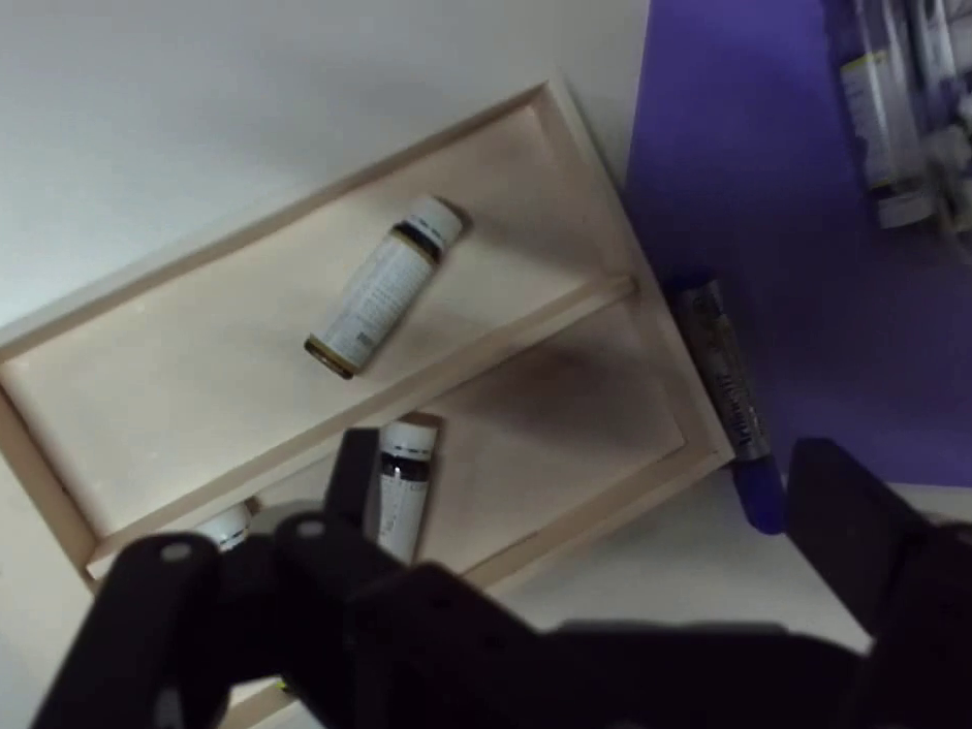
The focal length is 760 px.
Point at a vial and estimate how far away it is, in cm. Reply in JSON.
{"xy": [388, 280], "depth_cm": 29.2}
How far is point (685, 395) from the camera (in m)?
0.317
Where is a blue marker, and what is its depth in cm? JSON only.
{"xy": [696, 297], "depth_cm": 32.0}
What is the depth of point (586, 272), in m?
0.325
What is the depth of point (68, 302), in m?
0.283
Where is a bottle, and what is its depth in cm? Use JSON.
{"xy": [407, 437], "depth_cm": 31.5}
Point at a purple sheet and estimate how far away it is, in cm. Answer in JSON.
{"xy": [921, 365], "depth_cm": 36.1}
